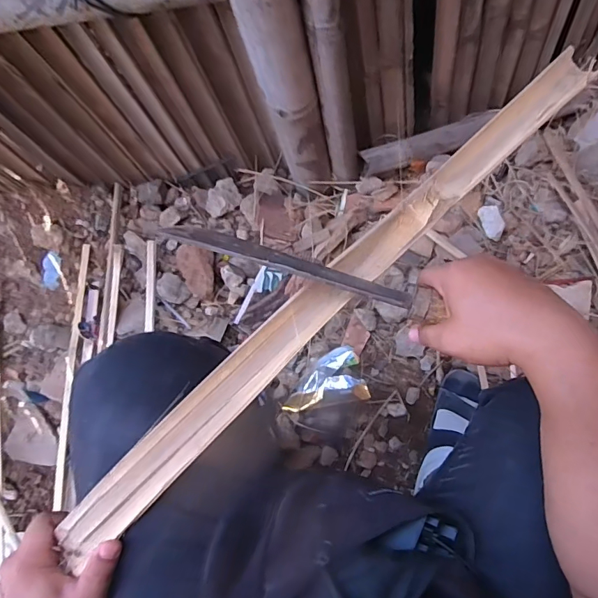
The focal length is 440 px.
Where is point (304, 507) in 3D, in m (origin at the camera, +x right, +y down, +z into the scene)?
(0.006, 0.176, 0.354)

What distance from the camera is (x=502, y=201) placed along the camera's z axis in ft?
2.554

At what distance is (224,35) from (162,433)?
1.741 ft

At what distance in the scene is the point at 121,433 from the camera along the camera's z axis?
0.409m

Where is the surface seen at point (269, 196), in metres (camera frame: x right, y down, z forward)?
(-0.041, -0.172, 0.842)

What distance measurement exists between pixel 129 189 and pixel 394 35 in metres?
0.509

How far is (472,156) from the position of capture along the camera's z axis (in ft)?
1.313

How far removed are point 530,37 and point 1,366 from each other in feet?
3.316

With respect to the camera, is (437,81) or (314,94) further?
(437,81)

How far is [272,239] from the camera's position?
842mm

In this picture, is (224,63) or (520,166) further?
(520,166)

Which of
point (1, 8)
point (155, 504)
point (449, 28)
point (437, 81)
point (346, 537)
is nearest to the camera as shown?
point (346, 537)

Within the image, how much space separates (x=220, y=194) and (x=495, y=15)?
0.511 metres

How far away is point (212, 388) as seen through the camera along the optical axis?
1.312 ft

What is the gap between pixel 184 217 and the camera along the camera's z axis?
0.855 metres

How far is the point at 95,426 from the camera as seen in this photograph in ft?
1.355

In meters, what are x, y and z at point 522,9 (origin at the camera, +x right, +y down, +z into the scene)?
(0.336, -0.421, 0.673)

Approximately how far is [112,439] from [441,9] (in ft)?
2.206

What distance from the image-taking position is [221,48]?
2.238 ft

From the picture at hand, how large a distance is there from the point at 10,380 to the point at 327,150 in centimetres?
65.3

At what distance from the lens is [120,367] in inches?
16.86

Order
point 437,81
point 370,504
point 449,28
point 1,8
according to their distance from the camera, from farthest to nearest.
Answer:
point 437,81 → point 449,28 → point 1,8 → point 370,504

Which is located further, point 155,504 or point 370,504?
point 155,504
